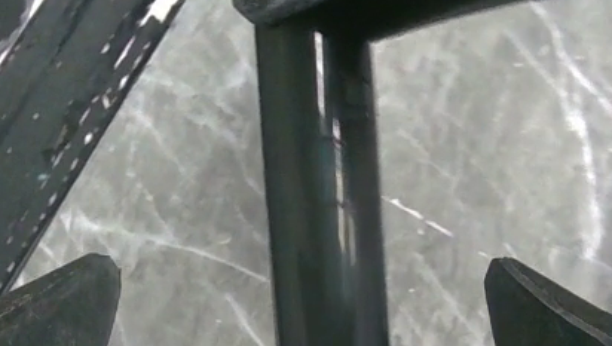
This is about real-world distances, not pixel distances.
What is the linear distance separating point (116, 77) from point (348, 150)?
231 mm

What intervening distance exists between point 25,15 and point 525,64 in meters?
0.312

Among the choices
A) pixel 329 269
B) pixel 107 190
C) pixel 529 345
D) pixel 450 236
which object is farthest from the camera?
pixel 450 236

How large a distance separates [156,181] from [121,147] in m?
0.028

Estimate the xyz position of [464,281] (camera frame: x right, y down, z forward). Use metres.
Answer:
(0.101, 0.069, 0.406)

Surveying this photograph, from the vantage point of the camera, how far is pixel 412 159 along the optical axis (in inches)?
16.04

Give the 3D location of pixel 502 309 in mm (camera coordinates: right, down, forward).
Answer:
(42, 29, 135)

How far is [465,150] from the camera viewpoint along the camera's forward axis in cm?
41.7

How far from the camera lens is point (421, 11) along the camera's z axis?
192 millimetres

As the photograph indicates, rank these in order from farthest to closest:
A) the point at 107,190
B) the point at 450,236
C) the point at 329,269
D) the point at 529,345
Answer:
the point at 450,236
the point at 107,190
the point at 329,269
the point at 529,345

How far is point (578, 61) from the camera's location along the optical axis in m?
0.444

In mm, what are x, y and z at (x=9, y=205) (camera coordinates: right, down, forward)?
(-159, 18, 349)

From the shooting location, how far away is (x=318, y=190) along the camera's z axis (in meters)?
0.177

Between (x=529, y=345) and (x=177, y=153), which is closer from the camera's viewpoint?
(x=529, y=345)

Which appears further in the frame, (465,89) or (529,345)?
(465,89)

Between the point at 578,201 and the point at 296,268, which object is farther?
the point at 578,201

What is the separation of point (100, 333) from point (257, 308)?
0.235 meters

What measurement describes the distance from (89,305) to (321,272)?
0.063 meters

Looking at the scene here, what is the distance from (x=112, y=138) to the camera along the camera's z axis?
1.203ft

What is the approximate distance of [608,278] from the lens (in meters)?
0.430

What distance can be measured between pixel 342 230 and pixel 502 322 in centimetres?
5.4

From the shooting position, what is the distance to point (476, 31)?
42.8 cm

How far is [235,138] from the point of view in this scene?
0.383m
